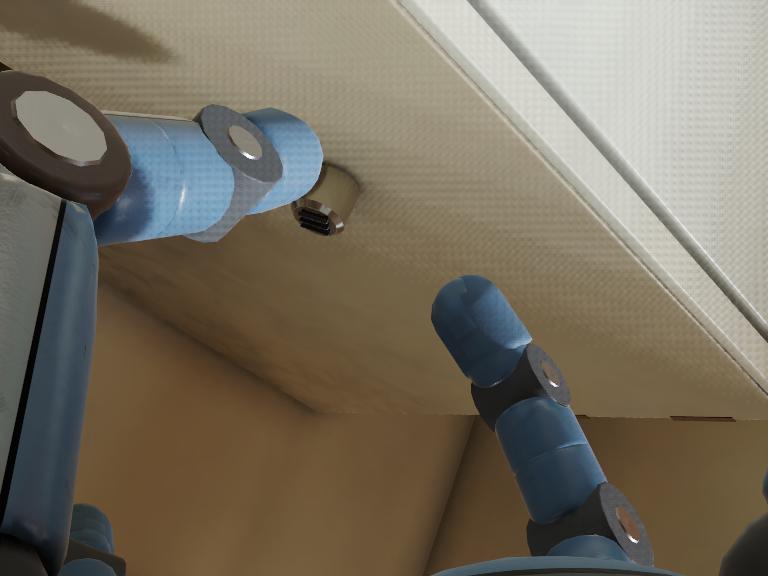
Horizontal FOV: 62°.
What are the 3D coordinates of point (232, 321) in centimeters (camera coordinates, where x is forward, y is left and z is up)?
(45.1, 10.6, -2.3)

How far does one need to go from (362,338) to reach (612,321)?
16.2cm

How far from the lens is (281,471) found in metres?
0.563

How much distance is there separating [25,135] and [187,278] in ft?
1.109

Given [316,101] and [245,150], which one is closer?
[245,150]

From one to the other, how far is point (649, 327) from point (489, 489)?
1.390ft

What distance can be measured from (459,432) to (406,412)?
0.233 m

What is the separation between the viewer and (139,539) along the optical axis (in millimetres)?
485

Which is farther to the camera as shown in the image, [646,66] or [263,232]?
[263,232]

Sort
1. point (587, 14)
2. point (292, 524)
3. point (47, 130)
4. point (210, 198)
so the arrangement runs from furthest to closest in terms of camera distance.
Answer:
point (292, 524) → point (587, 14) → point (210, 198) → point (47, 130)

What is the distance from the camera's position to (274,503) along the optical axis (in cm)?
55.5

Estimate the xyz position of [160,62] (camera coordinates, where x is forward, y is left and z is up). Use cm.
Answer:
(22.8, 7.9, 8.0)

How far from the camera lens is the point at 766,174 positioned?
0.921ft

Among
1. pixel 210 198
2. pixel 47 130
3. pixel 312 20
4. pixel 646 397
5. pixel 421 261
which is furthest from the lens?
pixel 646 397

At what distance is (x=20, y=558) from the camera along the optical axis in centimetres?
5.5

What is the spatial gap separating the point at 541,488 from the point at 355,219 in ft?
0.481

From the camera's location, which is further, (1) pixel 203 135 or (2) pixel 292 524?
(2) pixel 292 524

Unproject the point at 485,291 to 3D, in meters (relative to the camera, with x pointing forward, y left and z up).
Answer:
(0.176, -0.028, -0.001)

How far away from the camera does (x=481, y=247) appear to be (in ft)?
0.829

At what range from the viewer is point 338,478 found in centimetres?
59.6

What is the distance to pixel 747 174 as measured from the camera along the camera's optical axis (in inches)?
10.58

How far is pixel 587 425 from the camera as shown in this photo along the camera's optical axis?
594 millimetres

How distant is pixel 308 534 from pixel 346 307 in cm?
30.3
